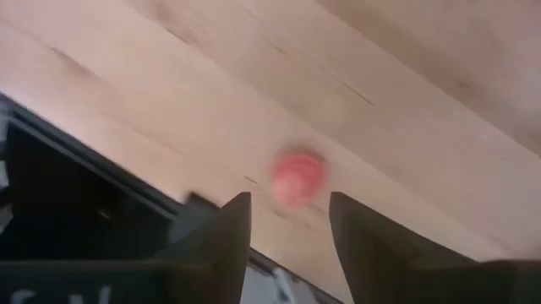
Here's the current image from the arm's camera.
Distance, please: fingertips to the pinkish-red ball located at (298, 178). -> approx 4.2 centimetres
